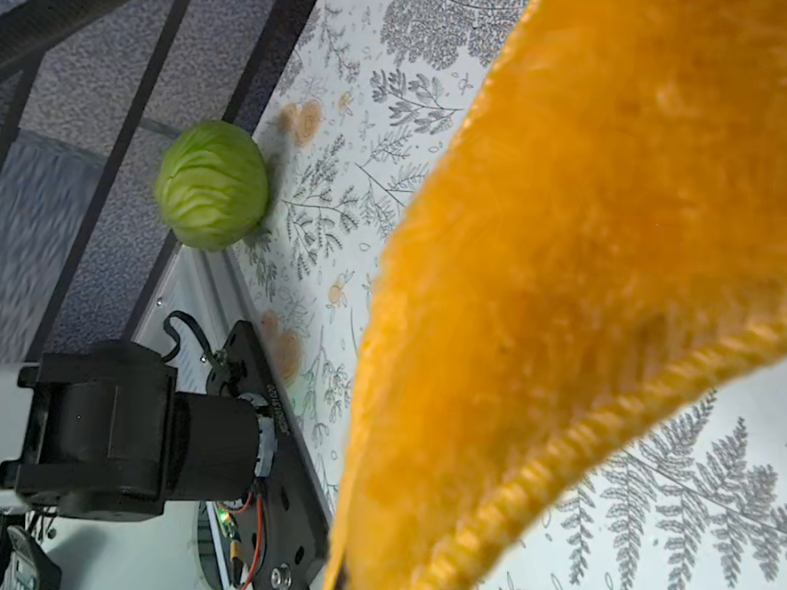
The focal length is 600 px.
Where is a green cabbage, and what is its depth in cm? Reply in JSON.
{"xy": [210, 188], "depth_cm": 45.7}
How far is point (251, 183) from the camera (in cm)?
47.4
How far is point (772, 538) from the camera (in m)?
0.181
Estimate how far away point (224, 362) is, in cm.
47.0
